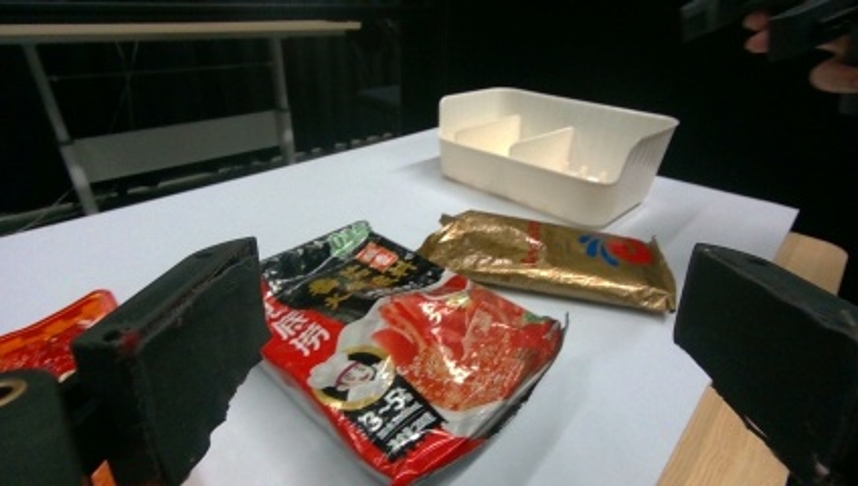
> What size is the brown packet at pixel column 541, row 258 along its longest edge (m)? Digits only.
0.186
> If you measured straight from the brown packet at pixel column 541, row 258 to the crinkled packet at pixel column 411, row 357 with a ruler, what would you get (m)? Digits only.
0.155
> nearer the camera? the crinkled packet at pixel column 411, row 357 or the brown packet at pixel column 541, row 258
crinkled packet
